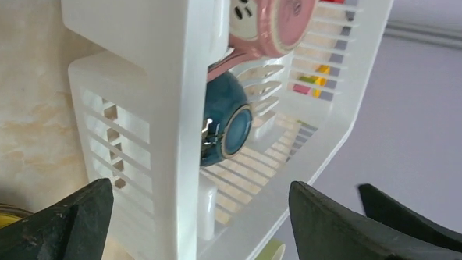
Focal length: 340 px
Operator: Which direction, right or left, gets the dish rack at <140, 3> over to the blue bowl at <228, 115>?
Robot: Right.
Operator: On the screen, to get to the blue bowl at <228, 115>, which vertical direction does the dish rack at <140, 3> need to take?
Robot: Down.
Operator: The dish rack at <140, 3> stays put while the blue bowl at <228, 115> is moved to it. Is that move closer to the camera or farther from the camera?
Robot: Closer.
